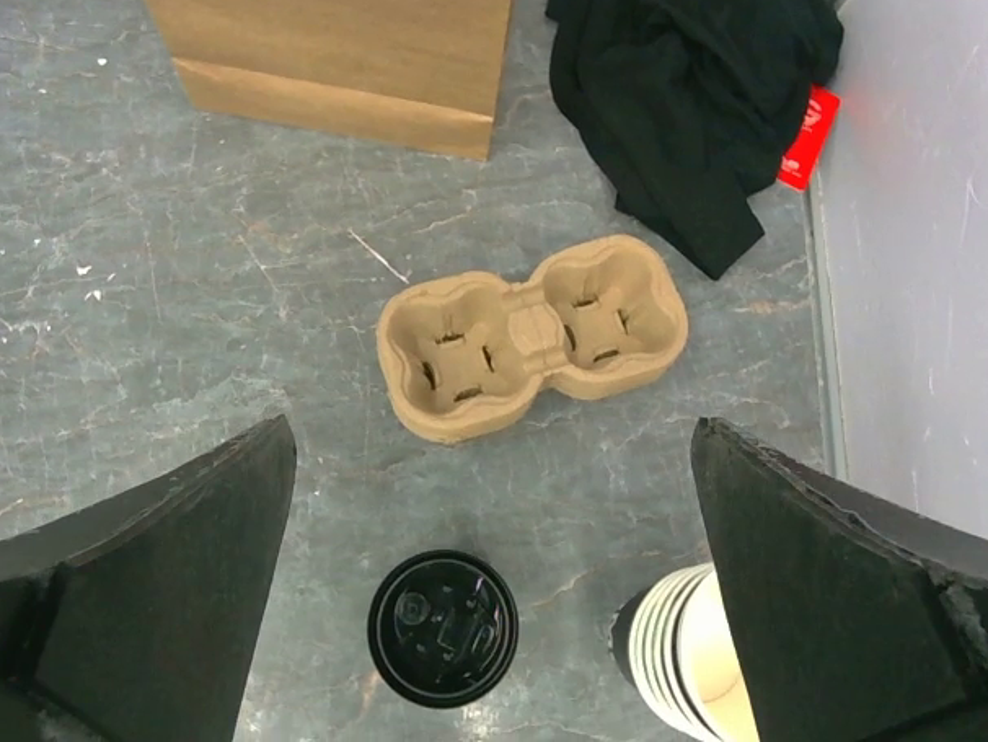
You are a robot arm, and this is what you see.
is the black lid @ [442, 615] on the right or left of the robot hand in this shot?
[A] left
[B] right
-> [A]
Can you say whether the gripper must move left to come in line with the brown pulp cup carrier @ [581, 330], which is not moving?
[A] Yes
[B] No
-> [B]
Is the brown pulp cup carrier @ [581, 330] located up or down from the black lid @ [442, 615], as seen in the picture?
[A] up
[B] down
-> [A]
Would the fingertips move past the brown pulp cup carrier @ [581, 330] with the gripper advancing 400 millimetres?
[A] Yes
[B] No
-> [A]
